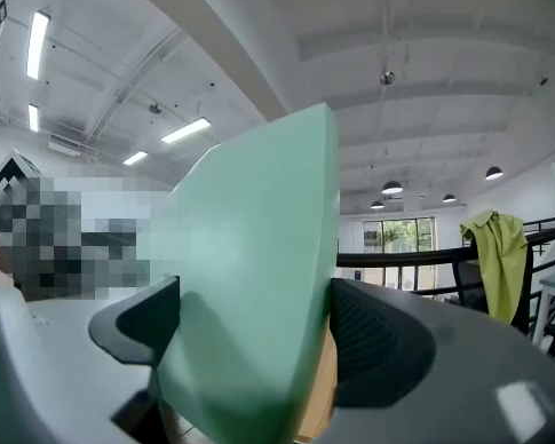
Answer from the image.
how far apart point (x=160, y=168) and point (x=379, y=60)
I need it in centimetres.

about 660.4 centimetres

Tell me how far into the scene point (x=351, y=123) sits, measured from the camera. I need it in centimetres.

about 339.6 centimetres

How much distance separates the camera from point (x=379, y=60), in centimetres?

about 176.2 centimetres

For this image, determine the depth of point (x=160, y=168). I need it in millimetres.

about 4980 millimetres

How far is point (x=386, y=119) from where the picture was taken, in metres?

about 3.167 metres

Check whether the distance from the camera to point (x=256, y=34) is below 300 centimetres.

yes

